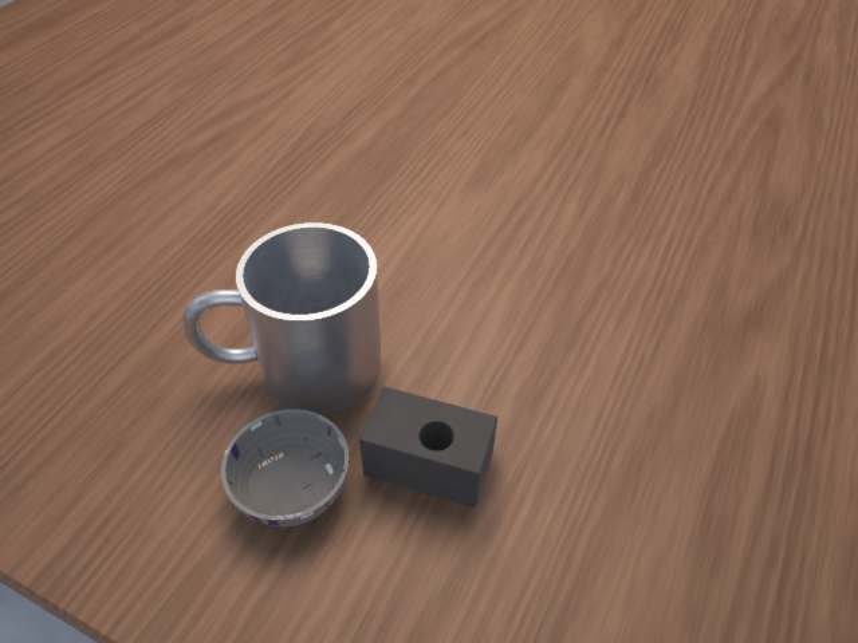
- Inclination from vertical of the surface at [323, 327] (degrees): 0 degrees
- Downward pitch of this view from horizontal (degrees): 48 degrees
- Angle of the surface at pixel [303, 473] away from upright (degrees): 90 degrees
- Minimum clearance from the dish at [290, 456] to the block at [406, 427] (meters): 0.007 metres
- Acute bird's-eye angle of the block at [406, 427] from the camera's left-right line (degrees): 18 degrees
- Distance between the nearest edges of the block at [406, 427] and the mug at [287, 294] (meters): 0.023 metres
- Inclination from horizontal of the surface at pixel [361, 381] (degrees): 88 degrees
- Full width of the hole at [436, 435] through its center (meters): 0.019 metres
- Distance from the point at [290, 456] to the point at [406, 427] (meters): 0.080 metres
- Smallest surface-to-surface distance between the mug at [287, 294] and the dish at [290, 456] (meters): 0.014 metres
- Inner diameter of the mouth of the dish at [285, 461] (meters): 0.066 metres
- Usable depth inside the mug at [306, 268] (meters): 0.082 metres
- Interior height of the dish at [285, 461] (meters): 0.024 metres
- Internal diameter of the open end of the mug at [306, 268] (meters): 0.072 metres
